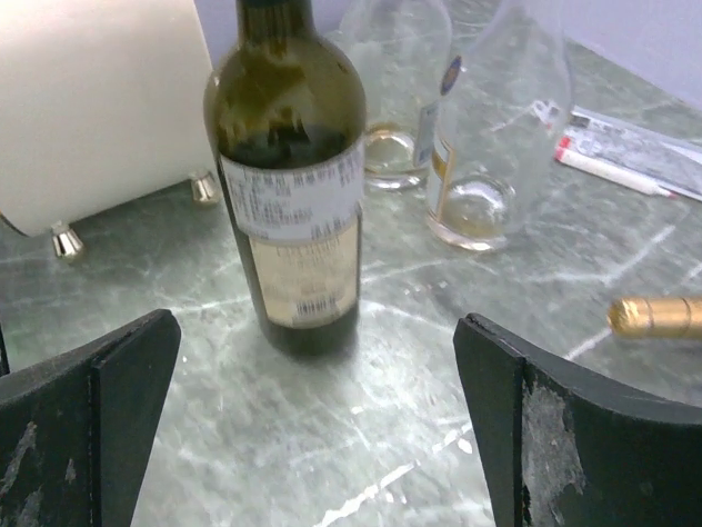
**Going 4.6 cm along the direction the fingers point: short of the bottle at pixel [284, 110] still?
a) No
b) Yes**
b

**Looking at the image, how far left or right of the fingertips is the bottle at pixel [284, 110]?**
1.5 cm left

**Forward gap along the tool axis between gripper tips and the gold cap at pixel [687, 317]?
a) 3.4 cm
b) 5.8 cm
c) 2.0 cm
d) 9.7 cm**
d

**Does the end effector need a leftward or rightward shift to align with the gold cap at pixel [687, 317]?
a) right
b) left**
a

